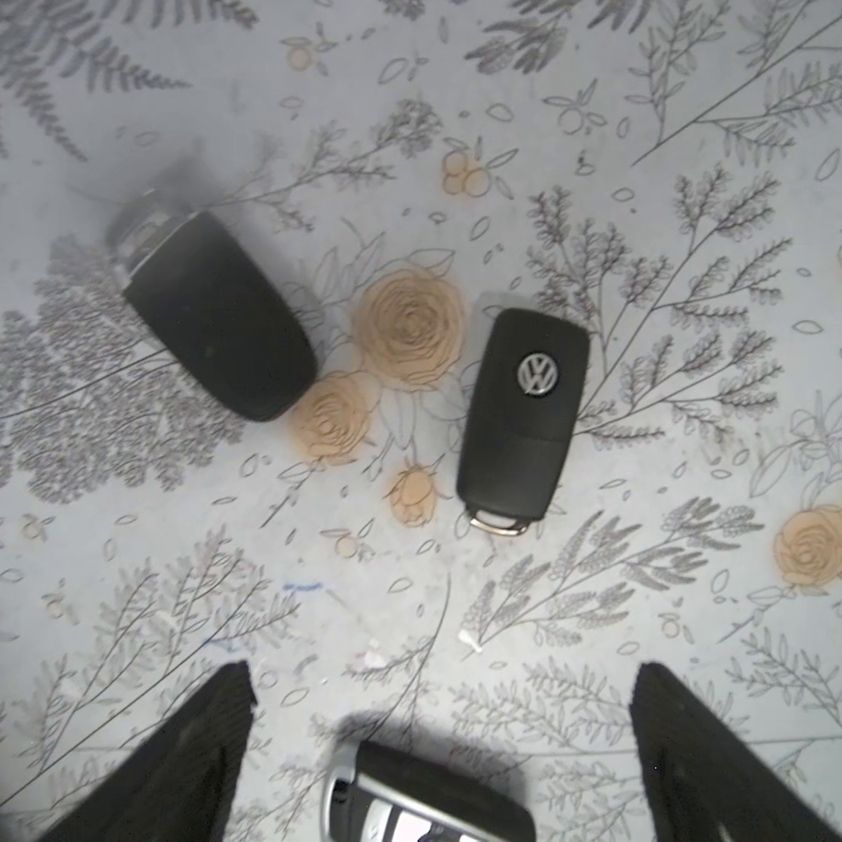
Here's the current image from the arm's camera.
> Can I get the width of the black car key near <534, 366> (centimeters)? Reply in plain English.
For the black car key near <534, 366>, the width is 3.4 cm.
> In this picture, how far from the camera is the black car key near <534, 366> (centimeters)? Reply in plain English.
Measured from the camera, the black car key near <534, 366> is 15.0 cm away.
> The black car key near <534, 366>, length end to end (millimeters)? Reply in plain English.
From one end to the other, the black car key near <534, 366> is roughly 73 mm.
